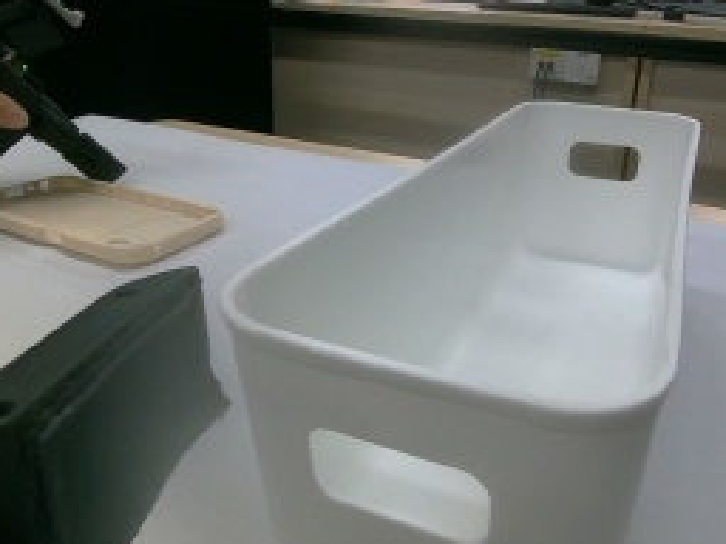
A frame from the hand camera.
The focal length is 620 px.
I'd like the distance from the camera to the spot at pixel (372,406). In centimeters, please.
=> It's about 12.3 cm away.
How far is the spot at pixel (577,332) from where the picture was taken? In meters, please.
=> I'd say 0.294 m.
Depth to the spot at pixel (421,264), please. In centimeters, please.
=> About 24.3 cm.
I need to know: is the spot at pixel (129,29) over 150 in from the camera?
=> no
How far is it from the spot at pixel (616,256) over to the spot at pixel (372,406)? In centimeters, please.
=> It's about 27.2 cm.
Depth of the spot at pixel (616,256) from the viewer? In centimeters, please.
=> I'd estimate 34.8 cm.
